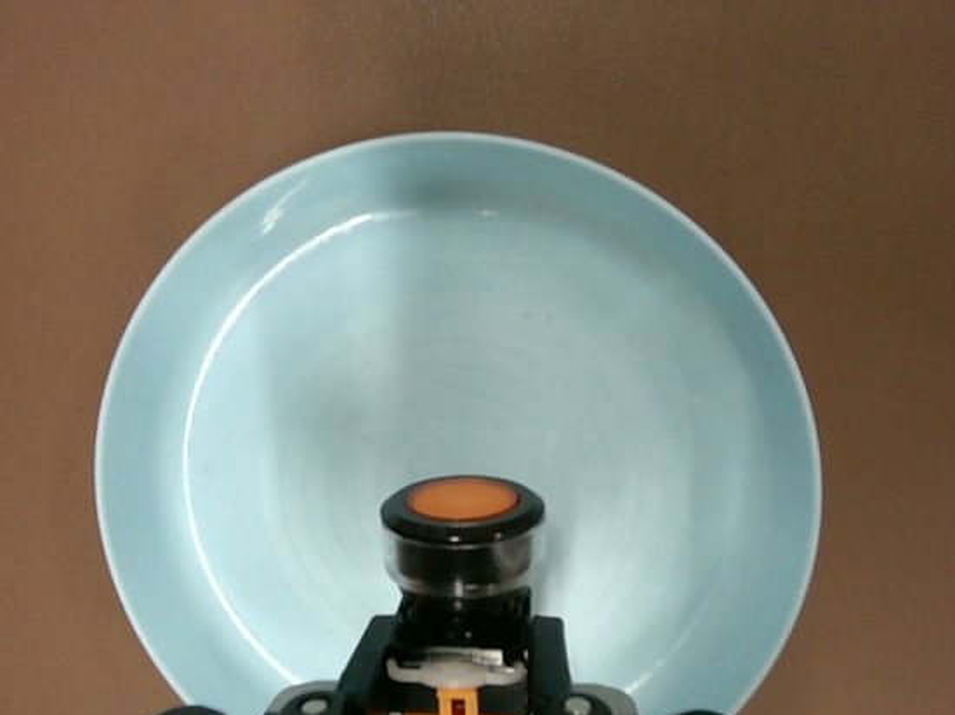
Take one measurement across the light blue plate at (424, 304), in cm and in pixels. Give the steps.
Physical size ≈ 17.8 cm
Edge pixels: (99, 428), (813, 431)
Size in pixels = √((813 − 99)² + (431 − 428)²) = 714 px
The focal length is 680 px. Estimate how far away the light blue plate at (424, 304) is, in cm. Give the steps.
Distance = focal length × physical size / size in pixels = 680 × 17.8 / 714 = 17.0 cm
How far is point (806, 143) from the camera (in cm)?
16.7
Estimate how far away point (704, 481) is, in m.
0.177
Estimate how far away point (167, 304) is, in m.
0.167
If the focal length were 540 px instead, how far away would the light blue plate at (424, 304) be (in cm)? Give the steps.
Distance = focal length × physical size / size in pixels = 540 × 17.8 / 714 = 13.5 cm
